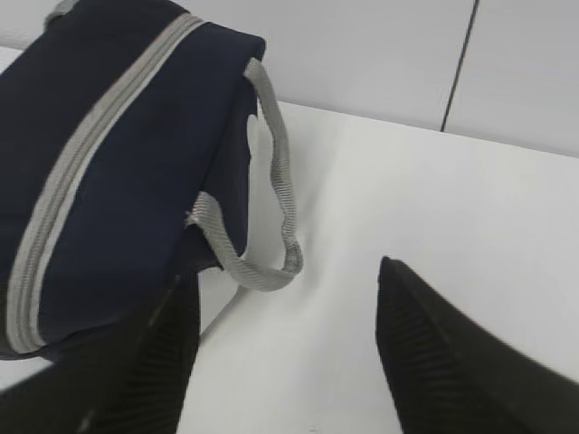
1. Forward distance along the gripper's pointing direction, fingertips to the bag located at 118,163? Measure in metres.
0.108 metres
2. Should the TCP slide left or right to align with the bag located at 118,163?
Left
